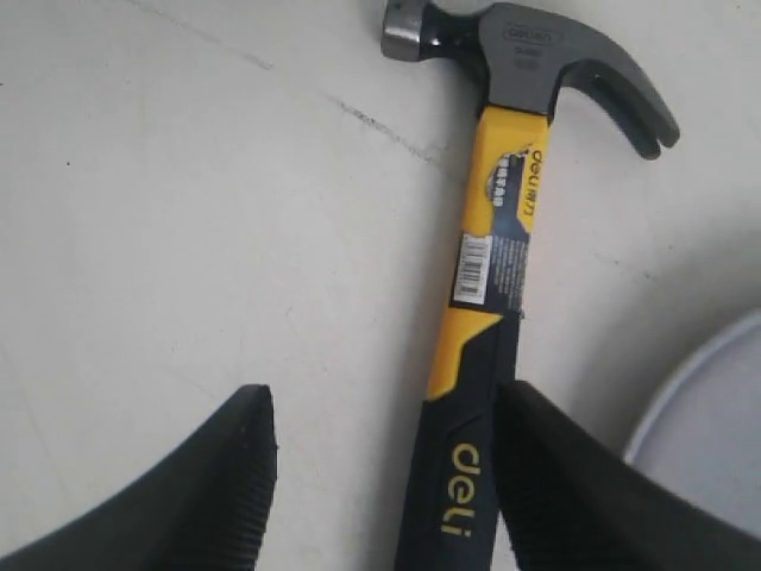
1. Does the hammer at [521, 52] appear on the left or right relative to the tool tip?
Right, that's it.
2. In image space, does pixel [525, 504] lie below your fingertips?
Yes.
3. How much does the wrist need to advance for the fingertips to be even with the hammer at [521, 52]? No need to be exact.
11 centimeters or so.
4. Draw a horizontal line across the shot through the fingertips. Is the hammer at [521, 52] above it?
Yes.
